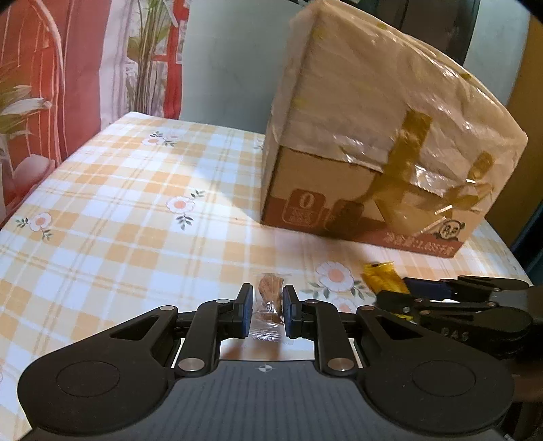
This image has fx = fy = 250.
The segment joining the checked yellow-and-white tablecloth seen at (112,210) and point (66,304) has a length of 11.6 cm.
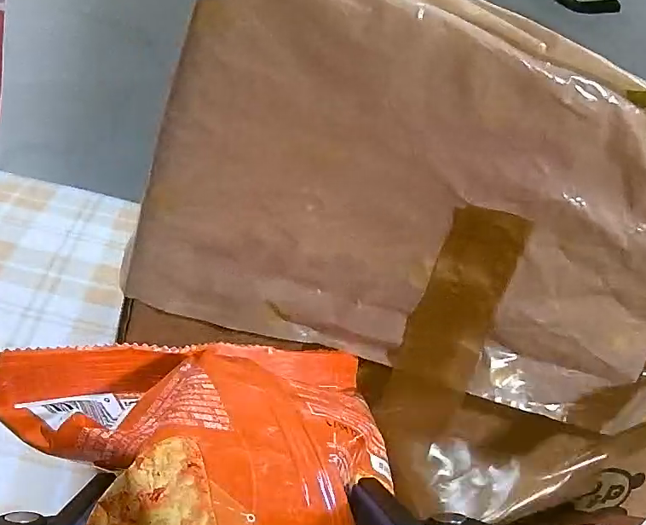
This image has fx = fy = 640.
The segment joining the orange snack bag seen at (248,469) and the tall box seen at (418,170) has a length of 11.2 cm.
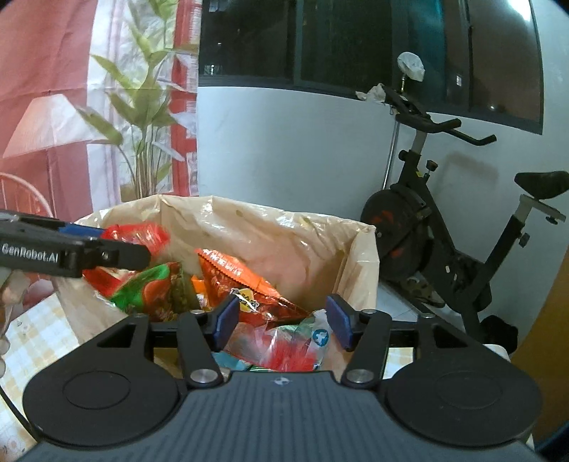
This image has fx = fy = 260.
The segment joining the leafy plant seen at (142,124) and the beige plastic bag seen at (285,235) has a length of 57.1 cm.
